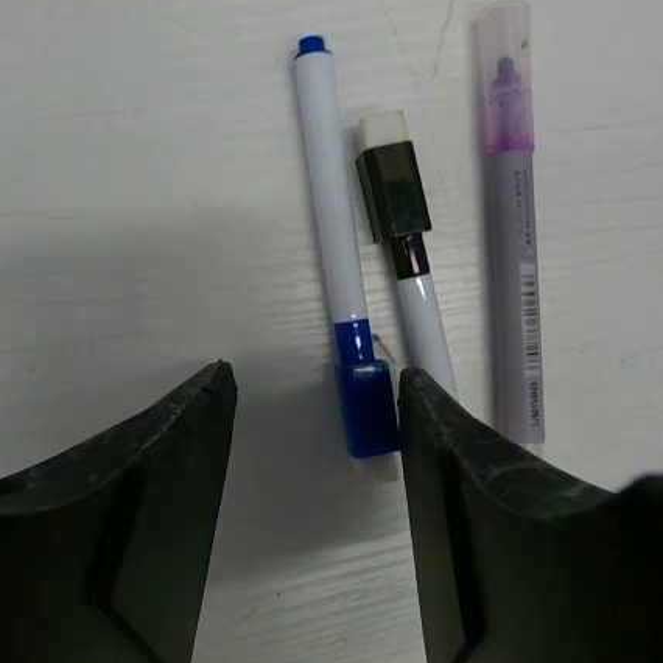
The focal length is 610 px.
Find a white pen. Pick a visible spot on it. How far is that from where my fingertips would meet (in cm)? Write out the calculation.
Where the fingertips would meet: pixel (313, 381), depth: about 14.9 cm
White pen: pixel (505, 22), depth: about 15.8 cm
Ahead = object depth - fingertip depth = 15.8 - 14.9 = 0.9 cm
Right of the fingertips: about 4.9 cm
Down from the fingertips: about -9.2 cm
Distance = sqrt(ahead^2 + right^2 + down^2) = sqrt(0.9^2 + 4.9^2 + (-9.2)^2) = 10.5 cm
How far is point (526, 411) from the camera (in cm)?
15.7
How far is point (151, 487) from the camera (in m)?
0.088
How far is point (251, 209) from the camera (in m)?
0.155
